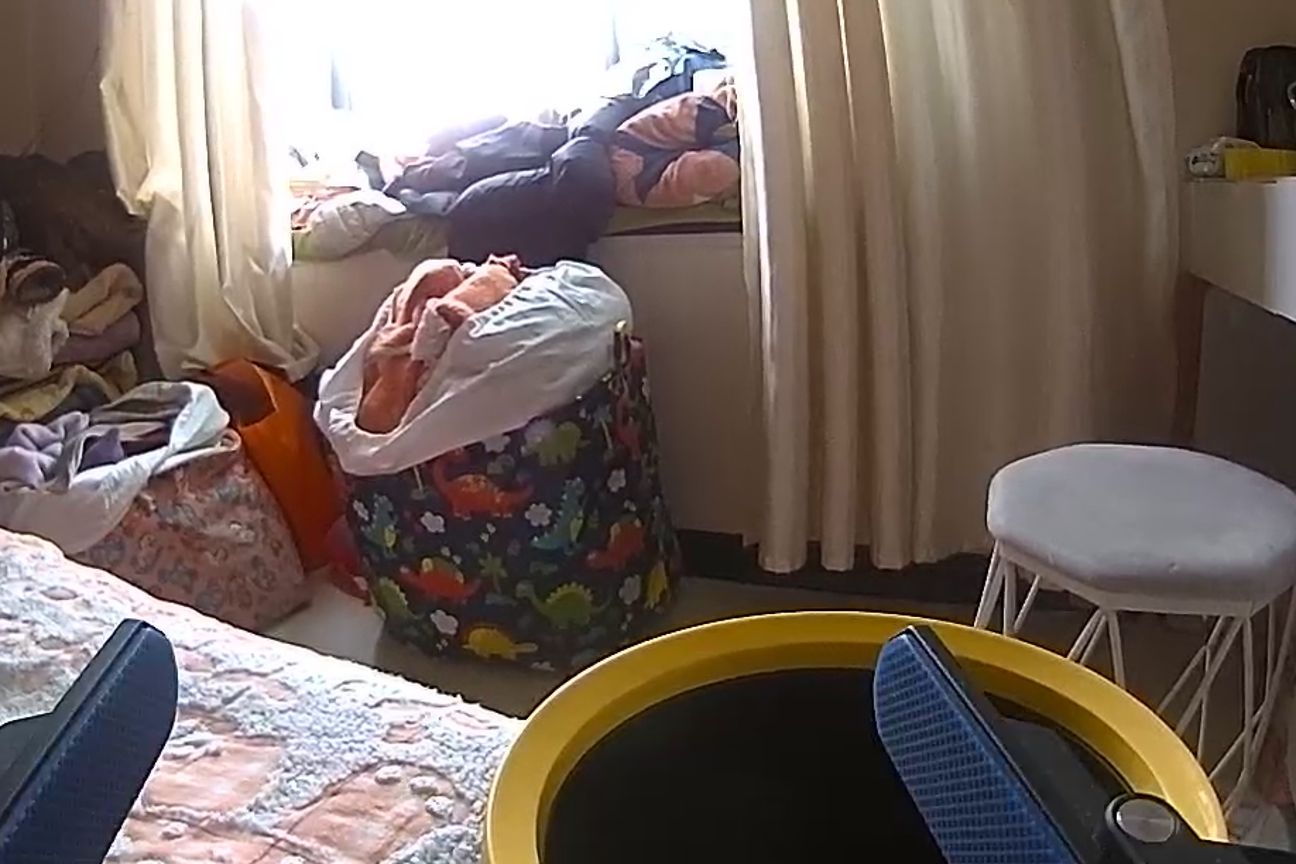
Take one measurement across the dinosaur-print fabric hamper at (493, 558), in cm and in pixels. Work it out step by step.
Physical span ≈ 49.4 cm
Edge pixels: (384, 616), (658, 473)
Span in pixels = √((658 − 384)² + (616 − 473)²) = 309 px
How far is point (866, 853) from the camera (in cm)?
35.7
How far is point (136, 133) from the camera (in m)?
1.889
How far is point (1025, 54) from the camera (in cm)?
97.3
